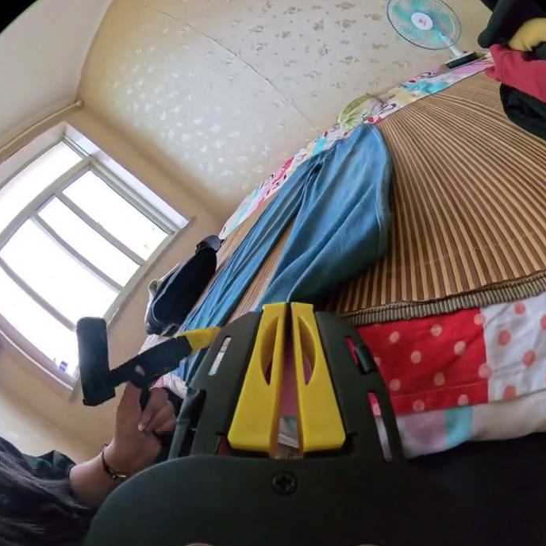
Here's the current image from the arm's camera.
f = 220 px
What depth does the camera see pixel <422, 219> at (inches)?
7.6 in.
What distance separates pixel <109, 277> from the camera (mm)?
1714 mm.
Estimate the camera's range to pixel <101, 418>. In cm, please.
111.8 cm.
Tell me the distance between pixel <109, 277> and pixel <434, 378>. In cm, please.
225.2 cm.
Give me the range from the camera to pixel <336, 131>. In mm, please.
1172 mm.
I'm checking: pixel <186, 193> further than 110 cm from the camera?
Yes.
